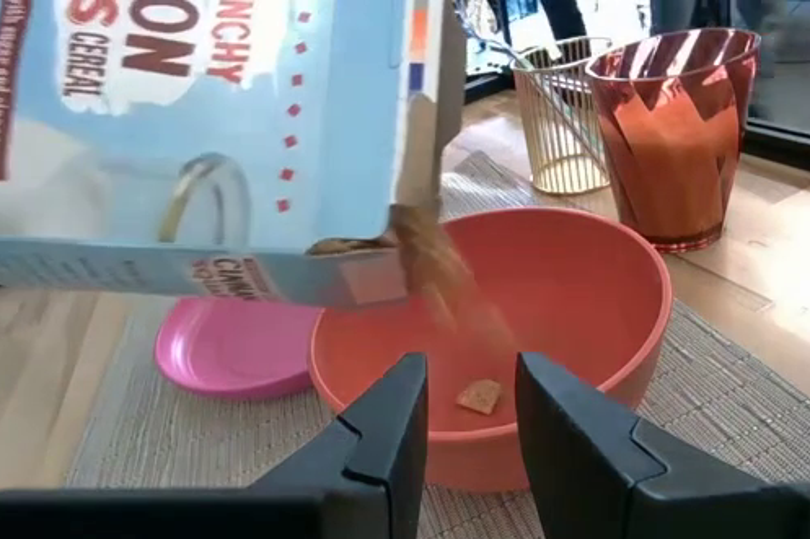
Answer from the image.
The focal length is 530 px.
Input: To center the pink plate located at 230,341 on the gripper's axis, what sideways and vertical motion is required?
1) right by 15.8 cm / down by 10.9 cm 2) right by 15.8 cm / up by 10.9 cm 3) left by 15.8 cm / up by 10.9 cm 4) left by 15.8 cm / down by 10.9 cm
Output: 4
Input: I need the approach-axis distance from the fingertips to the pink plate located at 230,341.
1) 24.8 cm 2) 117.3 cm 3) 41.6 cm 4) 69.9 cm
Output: 1
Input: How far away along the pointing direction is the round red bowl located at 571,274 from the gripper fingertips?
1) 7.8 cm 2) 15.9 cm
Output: 2
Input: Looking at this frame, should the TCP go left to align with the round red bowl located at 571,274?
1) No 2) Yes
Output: 1
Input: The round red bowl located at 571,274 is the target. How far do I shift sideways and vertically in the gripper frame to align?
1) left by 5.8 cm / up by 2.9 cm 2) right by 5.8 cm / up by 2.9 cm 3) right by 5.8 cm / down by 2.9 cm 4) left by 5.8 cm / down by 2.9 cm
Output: 3
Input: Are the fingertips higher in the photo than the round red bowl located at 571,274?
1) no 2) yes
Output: 1
